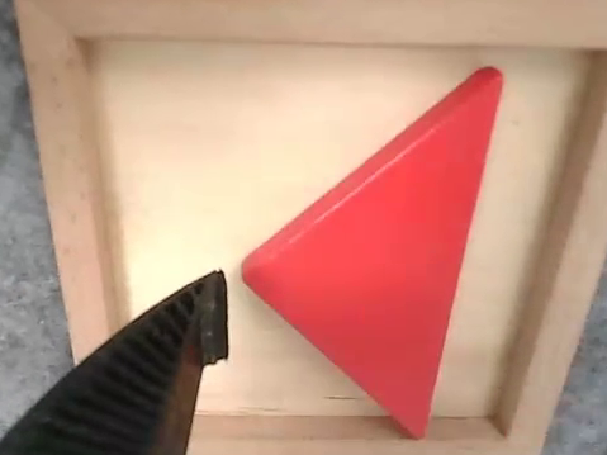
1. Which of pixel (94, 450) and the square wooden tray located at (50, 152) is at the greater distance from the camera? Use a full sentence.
Of pixel (94, 450) and the square wooden tray located at (50, 152), the one with the larger depth is the square wooden tray located at (50, 152).
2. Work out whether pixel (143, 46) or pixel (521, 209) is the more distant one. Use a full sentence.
Out of pixel (143, 46) and pixel (521, 209), the one further from the camera is pixel (521, 209).
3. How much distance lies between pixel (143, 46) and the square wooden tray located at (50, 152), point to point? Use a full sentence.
The Euclidean distance from pixel (143, 46) to the square wooden tray located at (50, 152) measures 0.030 meters.
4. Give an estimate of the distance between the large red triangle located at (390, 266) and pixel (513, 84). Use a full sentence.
A string stretched from the large red triangle located at (390, 266) to pixel (513, 84) would measure 0.048 meters.
